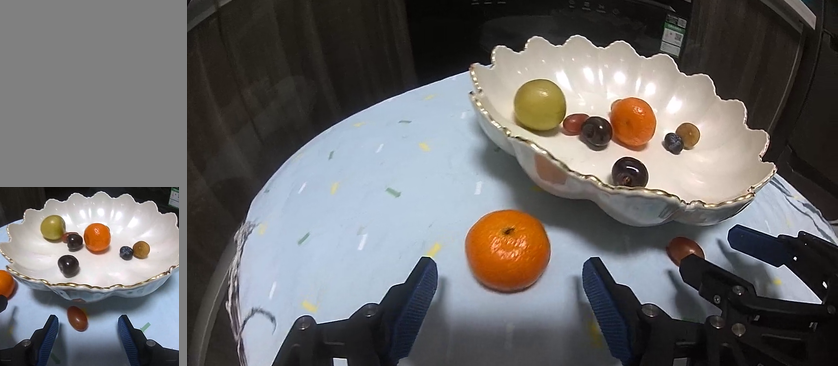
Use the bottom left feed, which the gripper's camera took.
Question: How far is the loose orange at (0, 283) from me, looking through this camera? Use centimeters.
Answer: 14.7

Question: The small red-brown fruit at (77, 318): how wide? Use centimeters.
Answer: 2.0

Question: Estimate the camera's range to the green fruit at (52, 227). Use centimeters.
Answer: 20.9

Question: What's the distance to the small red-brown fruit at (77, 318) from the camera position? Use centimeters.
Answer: 13.1

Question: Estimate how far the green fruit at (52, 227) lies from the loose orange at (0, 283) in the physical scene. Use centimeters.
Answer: 12.8

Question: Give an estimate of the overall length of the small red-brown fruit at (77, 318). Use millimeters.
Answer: 29

